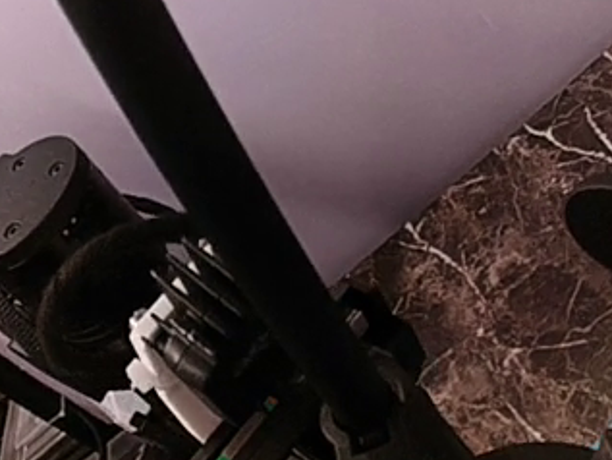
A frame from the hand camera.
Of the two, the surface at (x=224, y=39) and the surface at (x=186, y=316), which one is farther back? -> the surface at (x=224, y=39)
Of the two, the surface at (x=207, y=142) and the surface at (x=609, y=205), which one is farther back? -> the surface at (x=609, y=205)
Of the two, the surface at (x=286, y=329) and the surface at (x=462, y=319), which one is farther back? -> the surface at (x=462, y=319)
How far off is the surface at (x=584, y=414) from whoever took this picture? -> ~423 mm
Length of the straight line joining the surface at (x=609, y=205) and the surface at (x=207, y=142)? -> ~375 mm
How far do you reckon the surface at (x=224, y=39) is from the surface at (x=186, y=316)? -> ~510 mm
